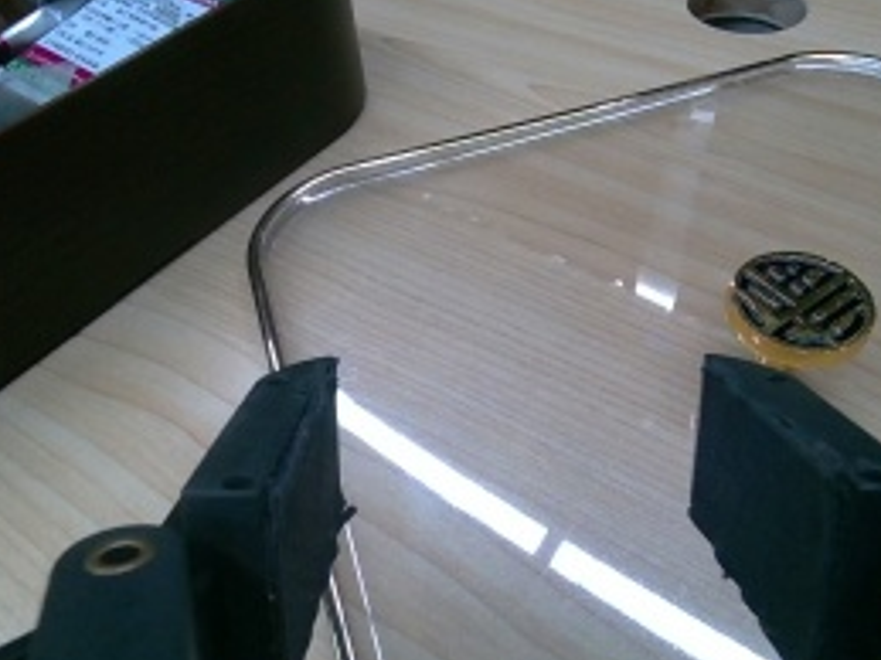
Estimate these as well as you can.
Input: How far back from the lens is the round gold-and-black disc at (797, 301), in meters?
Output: About 0.174 meters from the camera.
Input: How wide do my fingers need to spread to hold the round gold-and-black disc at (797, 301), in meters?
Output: I'd put it at 0.033 meters.
